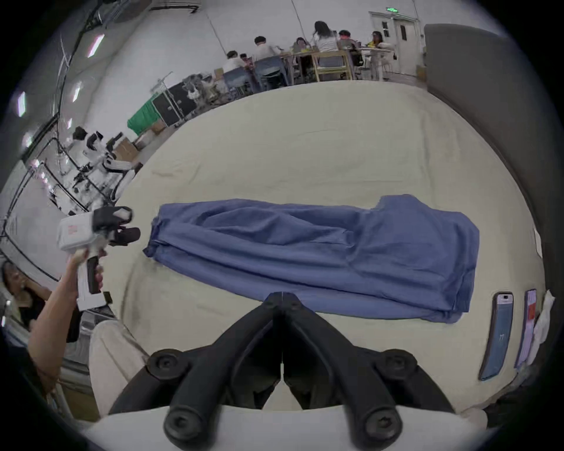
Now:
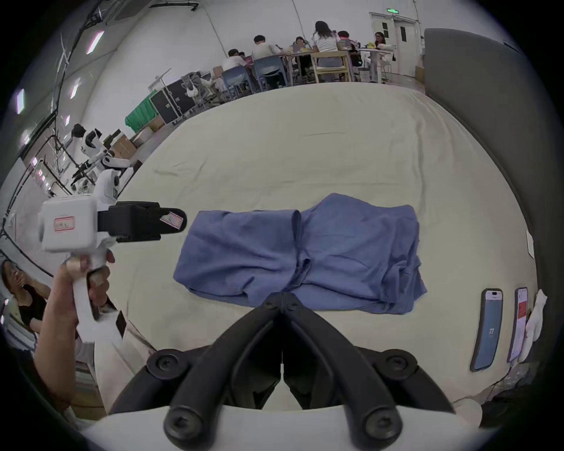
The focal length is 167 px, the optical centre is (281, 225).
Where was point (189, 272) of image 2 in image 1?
moved
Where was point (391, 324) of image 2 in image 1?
[396, 334]
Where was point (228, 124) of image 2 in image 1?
[227, 125]
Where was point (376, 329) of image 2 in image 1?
[379, 338]
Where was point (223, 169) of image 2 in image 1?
[221, 169]
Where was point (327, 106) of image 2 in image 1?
[328, 104]
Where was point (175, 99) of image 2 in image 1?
[177, 101]
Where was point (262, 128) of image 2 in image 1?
[261, 127]
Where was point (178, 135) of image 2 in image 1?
[178, 136]
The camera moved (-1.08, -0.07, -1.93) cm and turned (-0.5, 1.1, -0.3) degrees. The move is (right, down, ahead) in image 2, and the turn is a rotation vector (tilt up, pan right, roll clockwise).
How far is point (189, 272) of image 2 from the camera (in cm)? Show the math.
Same point in image 1: it moved, so can't triangulate
Depth ≈ 25.3 cm
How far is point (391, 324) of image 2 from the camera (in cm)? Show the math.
Same point in image 1: (396, 334)
Lens distortion: too large to triangulate
Depth ≈ 17.5 cm
